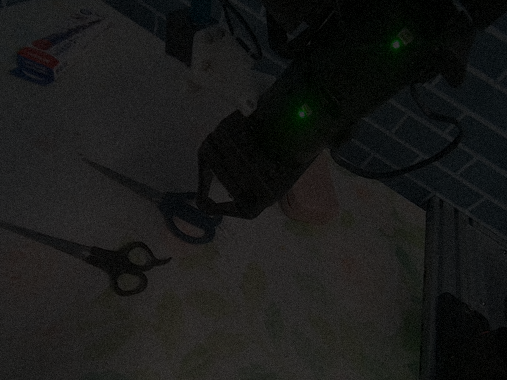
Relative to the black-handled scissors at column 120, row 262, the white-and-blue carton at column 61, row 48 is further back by 0.140 m.
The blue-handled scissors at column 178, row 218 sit 0.340 m from the camera.
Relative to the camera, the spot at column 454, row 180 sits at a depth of 0.556 m.
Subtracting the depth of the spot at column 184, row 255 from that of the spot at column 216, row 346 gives -0.045 m.
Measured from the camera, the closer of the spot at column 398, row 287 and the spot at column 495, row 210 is the spot at column 398, row 287.
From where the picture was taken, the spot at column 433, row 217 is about 0.540 m away.
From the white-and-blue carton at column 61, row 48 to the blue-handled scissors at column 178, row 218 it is 0.276 m.
